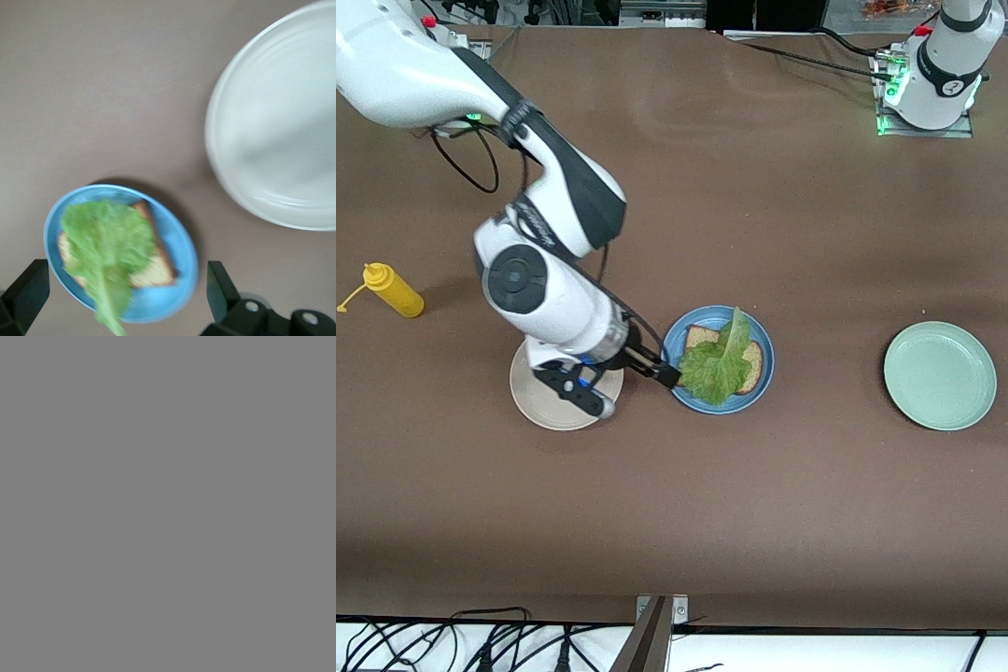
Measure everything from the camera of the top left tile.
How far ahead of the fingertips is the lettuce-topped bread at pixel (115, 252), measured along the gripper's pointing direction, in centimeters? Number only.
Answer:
14.0
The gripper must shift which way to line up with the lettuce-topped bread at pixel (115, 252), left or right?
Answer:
left
